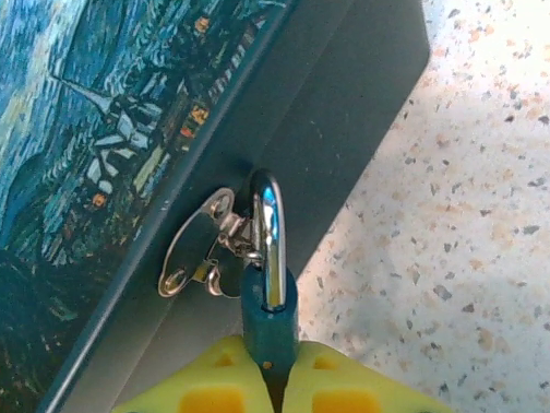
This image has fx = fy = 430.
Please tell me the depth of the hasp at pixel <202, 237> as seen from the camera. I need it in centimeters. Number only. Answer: 7.4
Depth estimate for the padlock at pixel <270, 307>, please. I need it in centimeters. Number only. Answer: 7.2
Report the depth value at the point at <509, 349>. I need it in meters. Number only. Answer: 0.109
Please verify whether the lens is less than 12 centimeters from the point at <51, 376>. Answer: Yes
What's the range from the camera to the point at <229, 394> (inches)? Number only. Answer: 2.8
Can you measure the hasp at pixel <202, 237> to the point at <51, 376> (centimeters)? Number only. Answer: 3.3
